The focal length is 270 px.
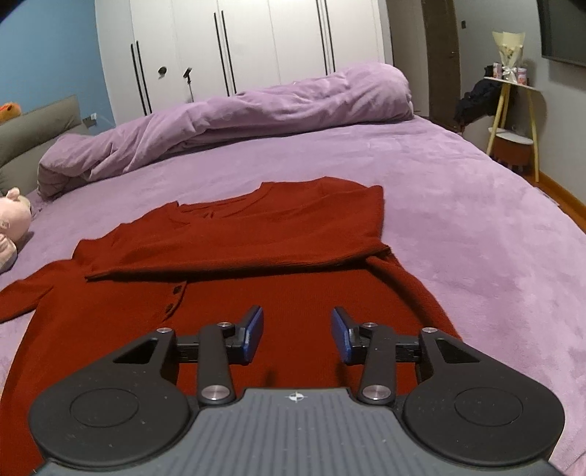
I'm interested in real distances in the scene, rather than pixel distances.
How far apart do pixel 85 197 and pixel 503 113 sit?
247.8cm

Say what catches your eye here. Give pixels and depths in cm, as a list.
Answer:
- yellow-legged side table (514, 138): 136.0 cm
- red knit sweater (256, 293): 24.6 cm
- rolled purple duvet (238, 120): 78.6 cm
- purple bed (476, 227): 28.1 cm

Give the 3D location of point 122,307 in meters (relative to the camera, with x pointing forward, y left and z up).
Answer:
(0.249, 0.189, -0.065)

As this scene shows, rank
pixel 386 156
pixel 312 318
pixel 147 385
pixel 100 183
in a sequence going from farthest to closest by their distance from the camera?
pixel 100 183
pixel 386 156
pixel 312 318
pixel 147 385

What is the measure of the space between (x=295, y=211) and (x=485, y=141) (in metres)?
2.107

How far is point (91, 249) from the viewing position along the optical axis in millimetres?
379

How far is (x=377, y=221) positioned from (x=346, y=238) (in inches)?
1.93

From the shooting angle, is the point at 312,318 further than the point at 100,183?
No

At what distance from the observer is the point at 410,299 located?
202mm

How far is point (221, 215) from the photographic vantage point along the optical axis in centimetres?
39.2

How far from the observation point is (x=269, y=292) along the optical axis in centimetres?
24.4

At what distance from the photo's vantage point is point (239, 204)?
40.9cm

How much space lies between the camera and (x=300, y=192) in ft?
1.339

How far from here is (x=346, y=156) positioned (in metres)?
0.538

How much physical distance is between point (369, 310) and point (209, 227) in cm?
24.7

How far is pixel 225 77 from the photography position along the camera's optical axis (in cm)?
179.8

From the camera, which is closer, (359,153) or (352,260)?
(352,260)

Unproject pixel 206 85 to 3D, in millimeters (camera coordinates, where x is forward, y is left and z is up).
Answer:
(1832, 726, 1315)
